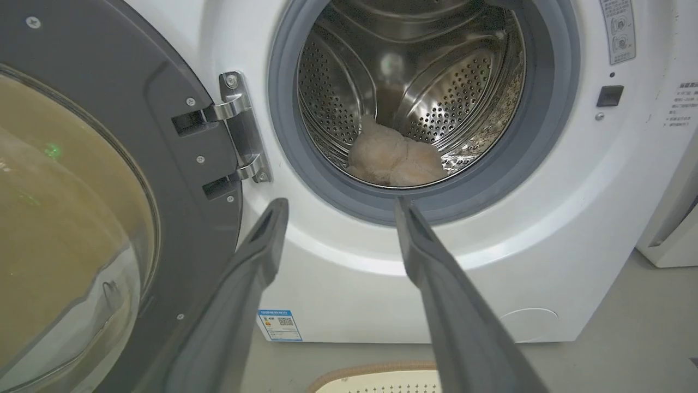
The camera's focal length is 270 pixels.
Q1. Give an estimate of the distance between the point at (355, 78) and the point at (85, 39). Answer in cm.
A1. 43 centimetres

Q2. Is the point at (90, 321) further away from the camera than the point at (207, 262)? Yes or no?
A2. no

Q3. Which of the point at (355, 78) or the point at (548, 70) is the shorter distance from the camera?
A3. the point at (548, 70)

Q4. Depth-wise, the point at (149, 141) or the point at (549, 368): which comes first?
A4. the point at (149, 141)

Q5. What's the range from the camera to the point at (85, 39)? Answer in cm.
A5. 19 centimetres

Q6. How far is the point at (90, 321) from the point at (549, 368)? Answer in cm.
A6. 68 centimetres

